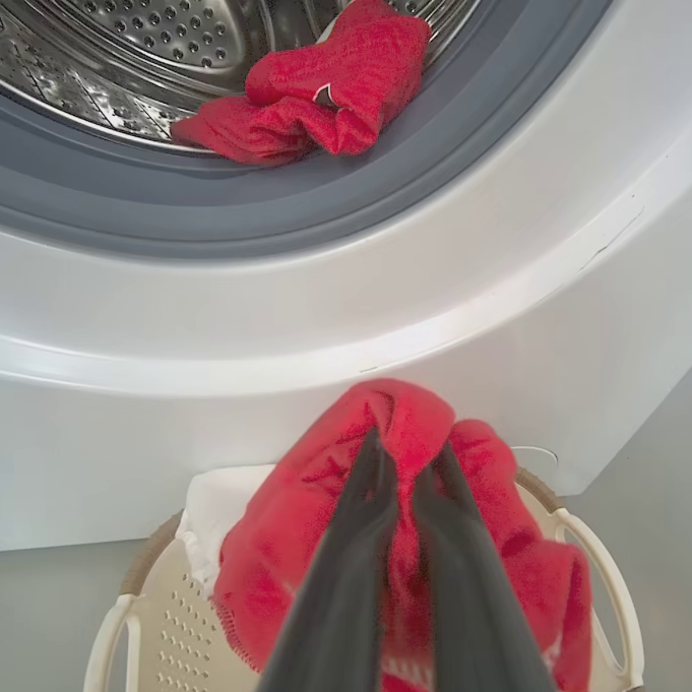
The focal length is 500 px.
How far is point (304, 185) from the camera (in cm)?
22.0
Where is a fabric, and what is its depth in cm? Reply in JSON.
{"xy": [329, 89], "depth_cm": 20.9}
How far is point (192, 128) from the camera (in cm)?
23.8
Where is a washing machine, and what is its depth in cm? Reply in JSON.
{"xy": [76, 306], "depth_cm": 23.1}
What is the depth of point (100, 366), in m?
0.256
